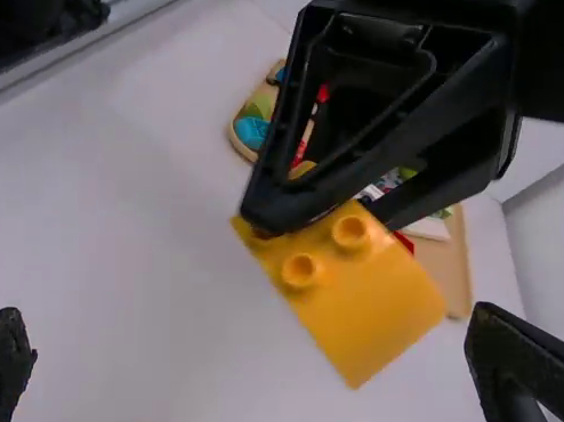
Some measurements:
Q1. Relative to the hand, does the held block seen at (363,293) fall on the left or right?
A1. right

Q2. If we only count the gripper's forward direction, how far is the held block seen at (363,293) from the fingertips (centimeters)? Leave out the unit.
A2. 1.4

